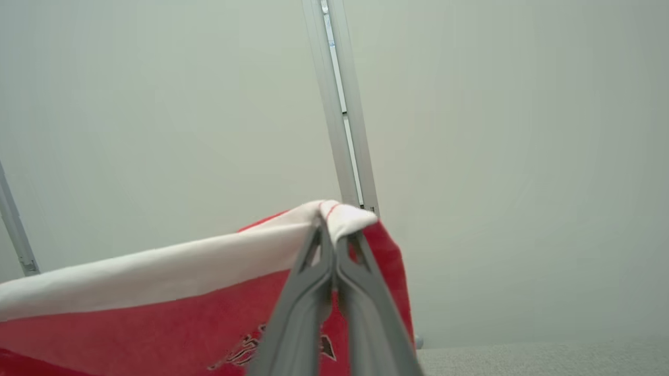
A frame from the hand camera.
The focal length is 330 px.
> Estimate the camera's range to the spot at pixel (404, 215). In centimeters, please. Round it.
65 centimeters
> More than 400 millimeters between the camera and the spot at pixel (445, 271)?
Yes
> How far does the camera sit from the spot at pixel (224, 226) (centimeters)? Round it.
72 centimeters
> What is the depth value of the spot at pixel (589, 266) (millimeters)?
594 millimeters
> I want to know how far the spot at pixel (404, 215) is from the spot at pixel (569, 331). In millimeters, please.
383 millimeters
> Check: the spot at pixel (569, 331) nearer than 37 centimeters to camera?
No
